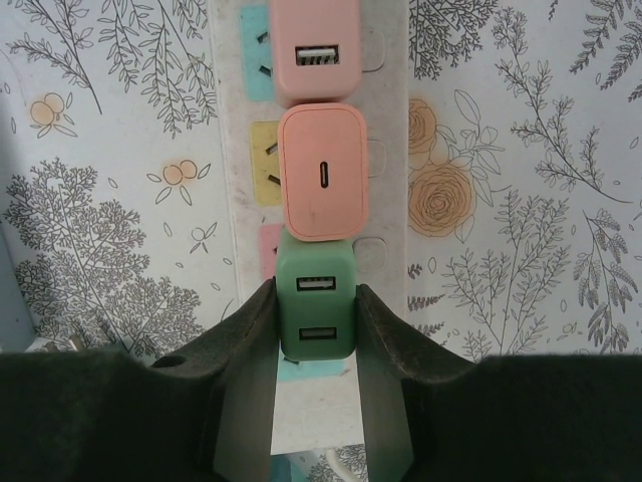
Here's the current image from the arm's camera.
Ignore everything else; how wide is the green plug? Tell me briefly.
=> About 25 millimetres, judging by the image.
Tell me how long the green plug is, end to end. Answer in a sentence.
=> It measures roughly 40 millimetres.
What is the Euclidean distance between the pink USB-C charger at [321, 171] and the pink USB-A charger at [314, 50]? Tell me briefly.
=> Somewhere around 34 millimetres.
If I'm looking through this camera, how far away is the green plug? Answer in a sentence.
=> It's 127 millimetres away.
